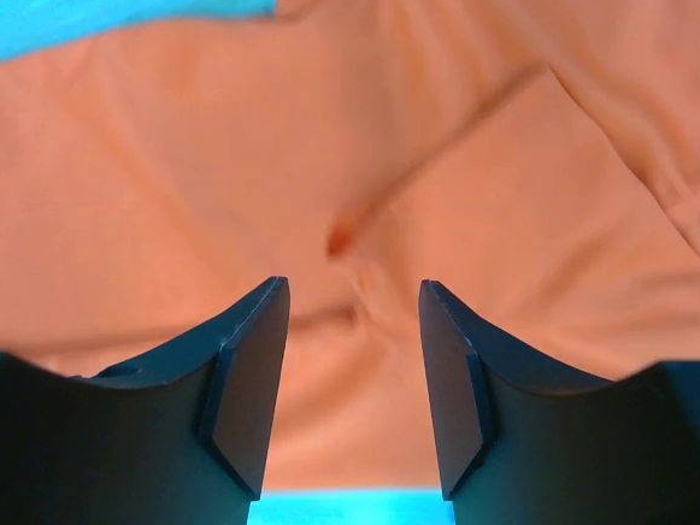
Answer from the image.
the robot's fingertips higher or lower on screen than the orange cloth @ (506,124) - lower
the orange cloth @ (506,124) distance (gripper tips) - 13.0 cm
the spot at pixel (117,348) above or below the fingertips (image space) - below
